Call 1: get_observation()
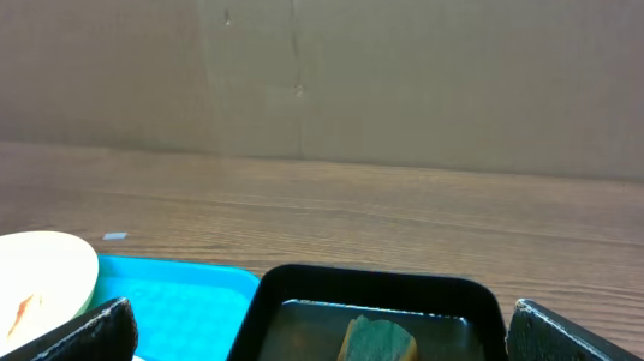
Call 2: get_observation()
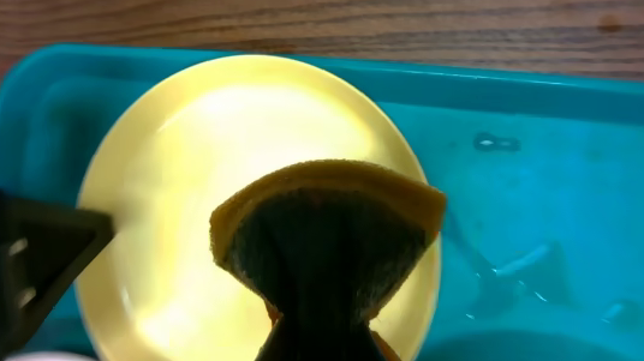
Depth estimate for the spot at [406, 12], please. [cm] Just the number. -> 19.7
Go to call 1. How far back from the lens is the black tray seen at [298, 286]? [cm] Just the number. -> 34.2
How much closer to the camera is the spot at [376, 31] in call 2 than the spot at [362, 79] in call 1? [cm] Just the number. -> 36.7
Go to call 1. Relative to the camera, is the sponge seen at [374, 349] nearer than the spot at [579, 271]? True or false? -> true
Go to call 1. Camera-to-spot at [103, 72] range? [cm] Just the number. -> 65.5
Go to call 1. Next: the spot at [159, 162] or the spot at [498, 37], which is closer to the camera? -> spot at [498, 37]
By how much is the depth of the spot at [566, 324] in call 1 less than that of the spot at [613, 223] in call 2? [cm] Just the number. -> 9.7
